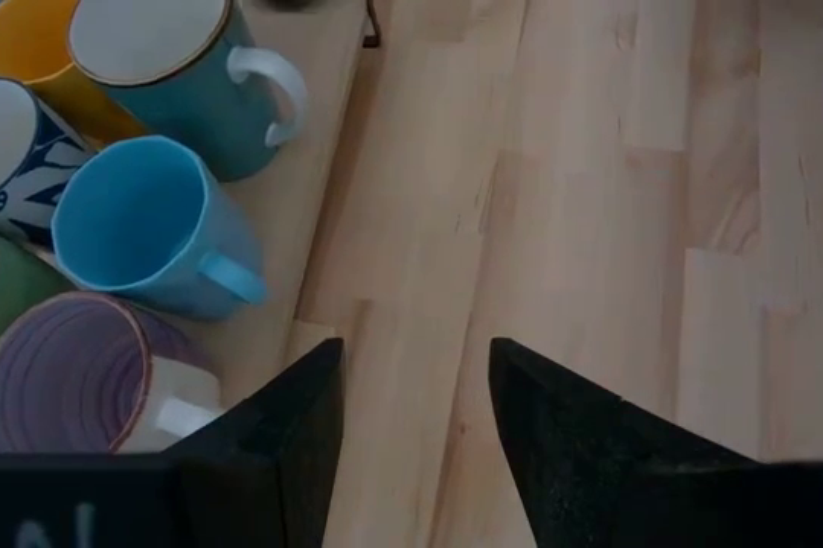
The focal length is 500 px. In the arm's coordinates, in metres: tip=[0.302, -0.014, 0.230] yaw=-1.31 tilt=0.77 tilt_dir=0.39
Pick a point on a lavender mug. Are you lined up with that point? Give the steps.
Lavender mug: pixel (73, 373)
Where the gripper would land if lowered vertically: (442, 451)
Gap right in the image ≈ -0.189 m
Gap up in the image ≈ 0.031 m
Image right, in the arm's axes = (cos(yaw), sin(yaw)) = (cos(-1.31), sin(-1.31)) = (0.258, -0.966)
Image up, in the arm's axes = (-sin(yaw), cos(yaw)) = (0.966, 0.258)
Move = gap right × image right + gap up × image up = -0.189 × (0.258, -0.966) + 0.031 × (0.966, 0.258) = (-0.019, 0.191) m
Target = tip + move = (0.302, -0.014) + (-0.019, 0.191) = (0.283, 0.177) m
Distance to move = √((-0.019)² + 0.191²) = 0.192 m
Lined up (within 0.02 m)? 0.192 ≥ 0.02, so no
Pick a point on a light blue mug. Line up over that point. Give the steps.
Light blue mug: pixel (140, 229)
Where the gripper would land if lowered vertically: (442, 451)
Gap right in the image ≈ -0.171 m
Gap up in the image ≈ 0.119 m
Image right, in the arm's axes = (cos(yaw), sin(yaw)) = (cos(-1.31), sin(-1.31)) = (0.258, -0.966)
Image up, in the arm's axes = (-sin(yaw), cos(yaw)) = (0.966, 0.258)
Move = gap right × image right + gap up × image up = -0.171 × (0.258, -0.966) + 0.119 × (0.966, 0.258) = (0.071, 0.196) m
Target = tip + move = (0.302, -0.014) + (0.071, 0.196) = (0.373, 0.182) m
Distance to move = √(0.071² + 0.196²) = 0.208 m
Lined up before the move (within 0.02 m)? 0.208 ≥ 0.02, so no
